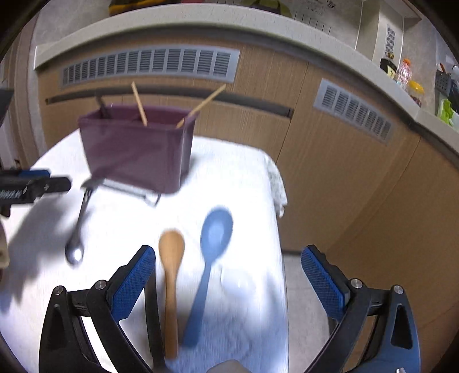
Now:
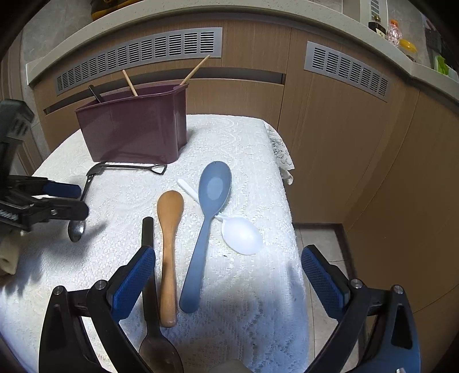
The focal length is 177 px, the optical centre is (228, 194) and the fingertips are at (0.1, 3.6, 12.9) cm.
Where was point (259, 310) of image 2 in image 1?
[249, 347]
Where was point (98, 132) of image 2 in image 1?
[99, 147]
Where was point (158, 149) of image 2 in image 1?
[159, 178]
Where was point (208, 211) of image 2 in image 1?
[209, 257]
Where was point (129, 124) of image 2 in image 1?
[133, 149]
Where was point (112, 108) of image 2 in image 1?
[118, 129]
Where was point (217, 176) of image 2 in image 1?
[219, 224]
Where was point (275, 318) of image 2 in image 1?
[262, 354]
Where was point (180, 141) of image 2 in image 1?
[182, 171]
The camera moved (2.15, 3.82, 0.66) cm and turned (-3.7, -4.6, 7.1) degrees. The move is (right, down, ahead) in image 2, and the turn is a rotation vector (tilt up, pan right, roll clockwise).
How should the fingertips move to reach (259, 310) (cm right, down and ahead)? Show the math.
Same point in image 1: (249, 347)
Lens distortion: too large to triangulate
Estimated depth ≈ 11.5 cm
Right of the camera ≈ 2.4 cm
Down from the camera ≈ 9.0 cm
From the fingertips = (right, down, depth) - fingertips = (2.4, 9.0, 11.5) - (0.1, 3.6, 12.9) = (2.3, 5.4, -1.4) cm
Would the fingertips close on that exact spot? no
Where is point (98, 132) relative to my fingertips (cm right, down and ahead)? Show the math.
Same point in image 1: (99, 147)
Lens distortion: too large to triangulate
Estimated depth ≈ 20.9 cm
Right of the camera ≈ -20.2 cm
Down from the camera ≈ -9.7 cm
From the fingertips = (right, down, depth) - fingertips = (-20.2, -9.7, 20.9) - (0.1, 3.6, 12.9) = (-20.3, -13.3, 8.0) cm
Would the fingertips close on that exact spot? no
